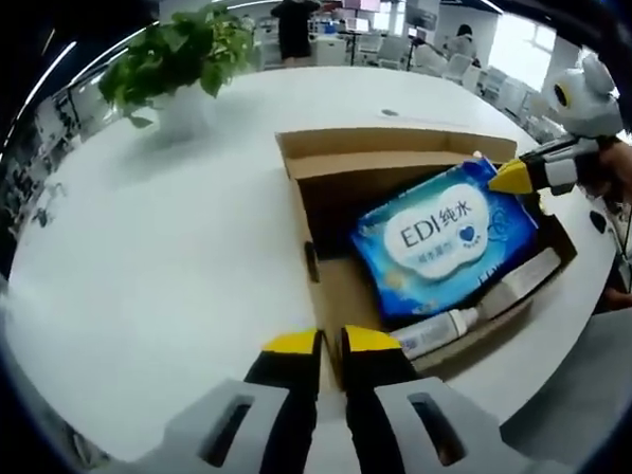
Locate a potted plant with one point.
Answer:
(175, 60)

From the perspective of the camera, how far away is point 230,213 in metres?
0.275

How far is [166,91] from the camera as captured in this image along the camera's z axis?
28.5cm

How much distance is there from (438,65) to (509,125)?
2.312 metres

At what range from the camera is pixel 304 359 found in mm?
79

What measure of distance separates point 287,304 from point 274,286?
23 mm

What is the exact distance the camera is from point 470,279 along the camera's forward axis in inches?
6.23

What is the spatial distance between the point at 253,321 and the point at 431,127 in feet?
1.713

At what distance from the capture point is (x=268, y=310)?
7.98 inches

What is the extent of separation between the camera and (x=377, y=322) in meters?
0.189

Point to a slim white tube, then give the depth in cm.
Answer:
[440,330], 15.5 cm

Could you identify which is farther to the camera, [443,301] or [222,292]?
[222,292]

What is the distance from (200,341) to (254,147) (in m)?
0.318

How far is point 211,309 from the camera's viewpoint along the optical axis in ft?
0.662

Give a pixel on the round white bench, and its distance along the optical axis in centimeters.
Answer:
[166, 262], 23.3 centimeters

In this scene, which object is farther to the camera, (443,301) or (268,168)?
(268,168)

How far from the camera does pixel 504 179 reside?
0.492ft

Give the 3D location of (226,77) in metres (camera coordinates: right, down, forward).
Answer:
(-0.189, -0.317, 0.341)

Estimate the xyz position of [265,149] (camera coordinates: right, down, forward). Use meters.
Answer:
(-0.090, -0.149, 0.359)

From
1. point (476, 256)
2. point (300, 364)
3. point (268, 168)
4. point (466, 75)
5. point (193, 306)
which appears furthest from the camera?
point (466, 75)

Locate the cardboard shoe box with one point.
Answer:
[335, 162]
